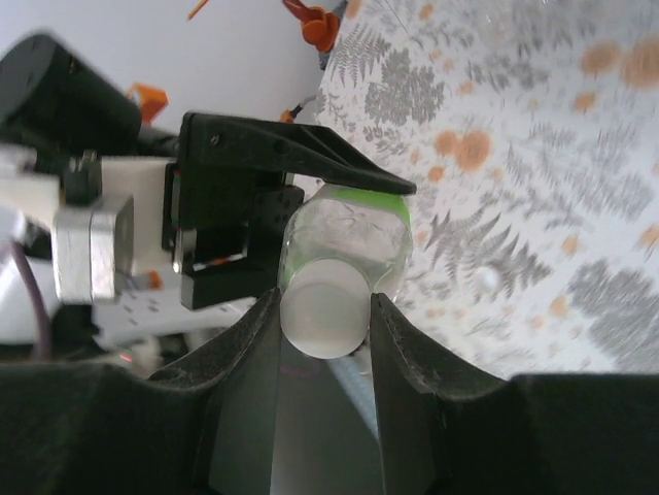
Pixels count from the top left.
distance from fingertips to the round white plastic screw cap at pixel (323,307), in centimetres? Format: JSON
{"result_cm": 1.6}
